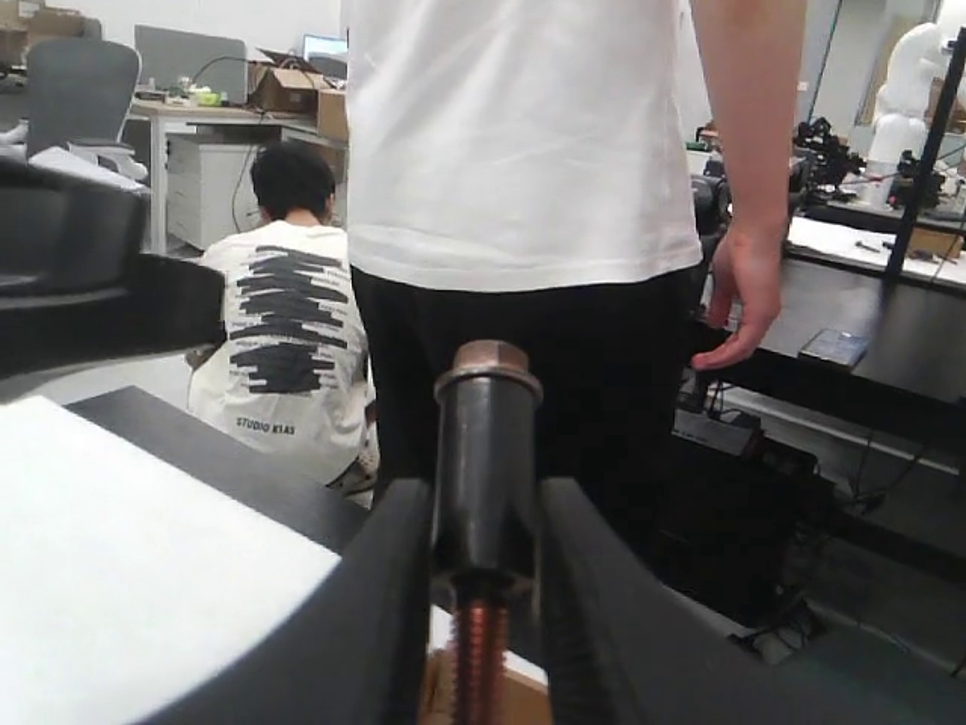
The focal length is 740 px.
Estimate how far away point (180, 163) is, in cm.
346.6
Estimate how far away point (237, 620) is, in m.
0.46
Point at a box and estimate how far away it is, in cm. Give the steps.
Location: (334, 121)
Edges: (332, 89), (332, 139)
Size in the image = 139 − 89 = 50 px
Physical size ≈ 22.5 cm
Depth = focal length × physical size ÷ size in the image = 740 × 22.5 ÷ 50 = 333.0 cm
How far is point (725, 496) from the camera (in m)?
1.59
